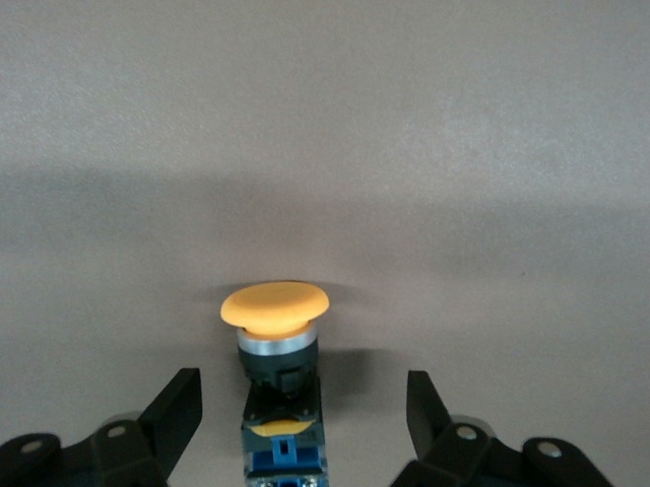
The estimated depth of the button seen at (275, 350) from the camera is 5.3 inches.
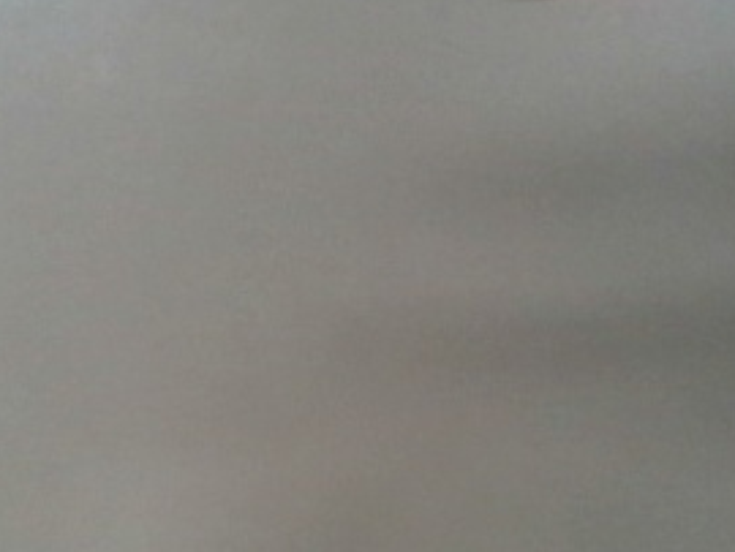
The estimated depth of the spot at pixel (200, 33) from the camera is 23.2 inches.
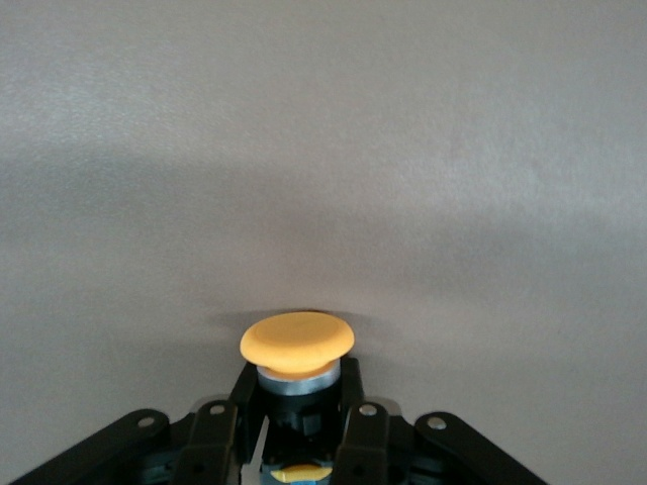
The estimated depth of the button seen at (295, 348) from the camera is 5.0 inches.
